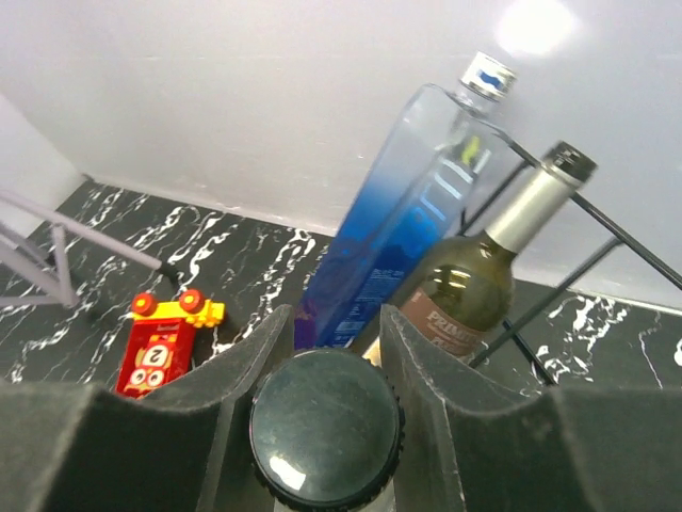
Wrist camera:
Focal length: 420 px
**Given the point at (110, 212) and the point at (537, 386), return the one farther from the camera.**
point at (110, 212)

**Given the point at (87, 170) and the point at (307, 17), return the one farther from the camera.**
point at (87, 170)

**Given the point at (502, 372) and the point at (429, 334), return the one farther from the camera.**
point at (502, 372)

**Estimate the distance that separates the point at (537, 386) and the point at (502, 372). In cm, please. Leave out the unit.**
3.3

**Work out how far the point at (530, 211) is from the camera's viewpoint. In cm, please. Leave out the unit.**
25.6

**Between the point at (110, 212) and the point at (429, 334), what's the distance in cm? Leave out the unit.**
64.2

